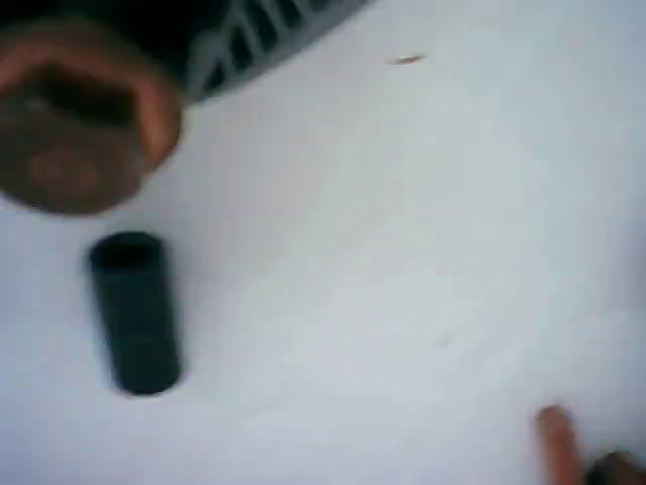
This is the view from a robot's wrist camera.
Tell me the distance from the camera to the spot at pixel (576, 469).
17.8cm.

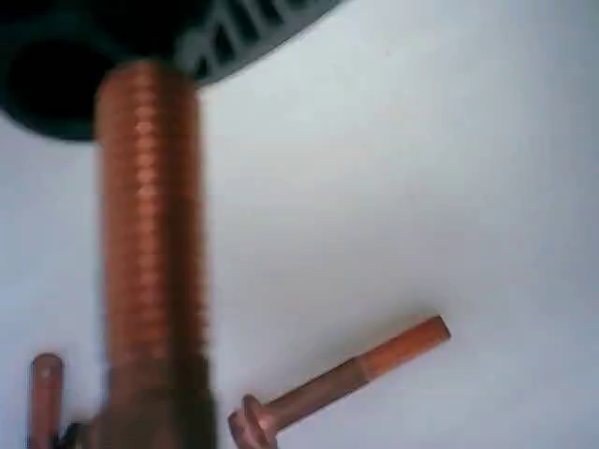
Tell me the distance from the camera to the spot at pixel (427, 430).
18.5cm.

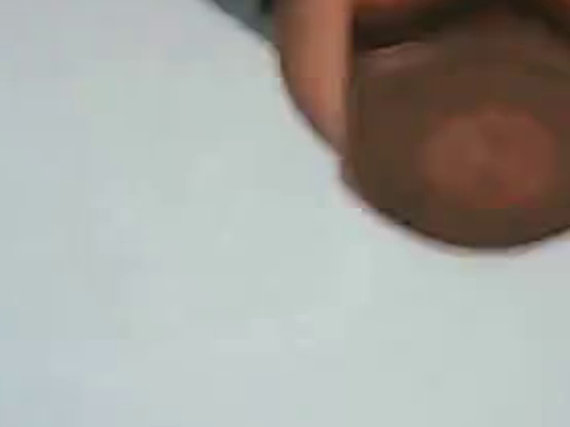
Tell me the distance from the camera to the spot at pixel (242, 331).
25.6cm.

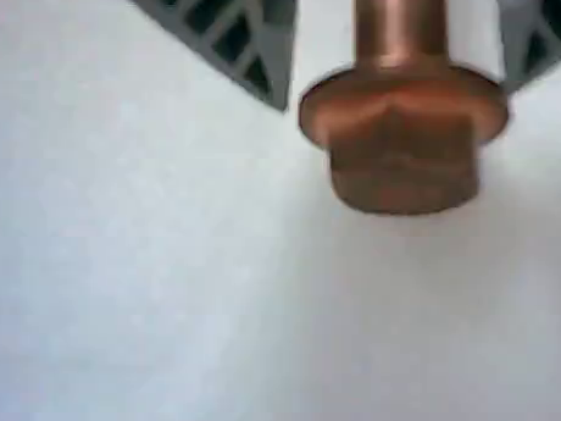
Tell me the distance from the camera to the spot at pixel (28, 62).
14.7cm.

